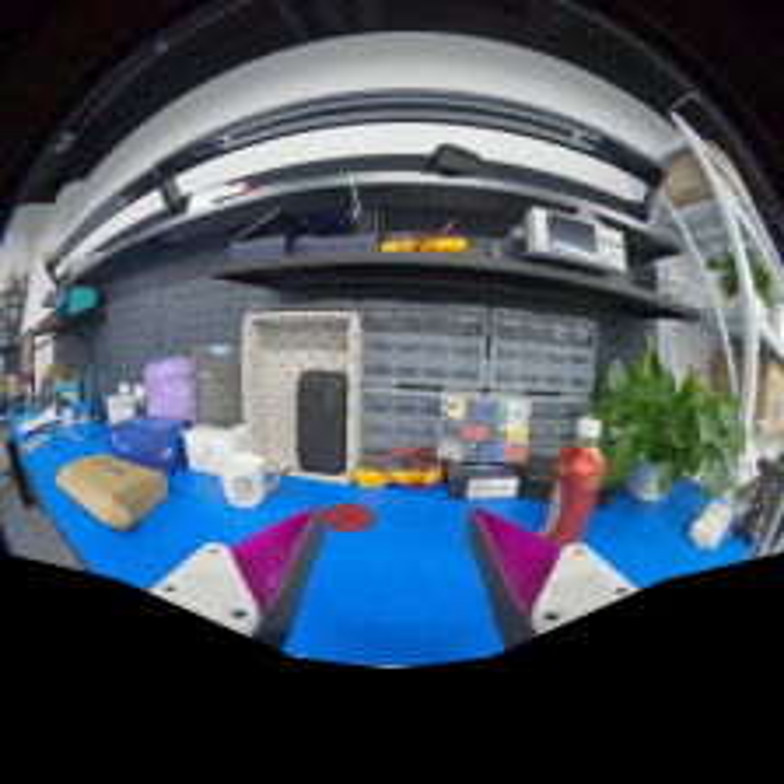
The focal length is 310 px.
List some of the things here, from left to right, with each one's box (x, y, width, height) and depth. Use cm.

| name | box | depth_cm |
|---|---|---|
| blue box | [108, 413, 81, 63] | 48.6 |
| purple bag | [144, 357, 52, 67] | 64.9 |
| white mug | [220, 452, 64, 56] | 46.0 |
| blue box | [228, 234, 66, 28] | 56.9 |
| beige pegboard bin | [242, 312, 118, 171] | 67.4 |
| blue box | [294, 234, 88, 22] | 60.2 |
| black power bank | [298, 371, 48, 105] | 60.3 |
| red round coaster | [322, 504, 52, 28] | 49.8 |
| red bottle | [539, 416, 67, 130] | 29.4 |

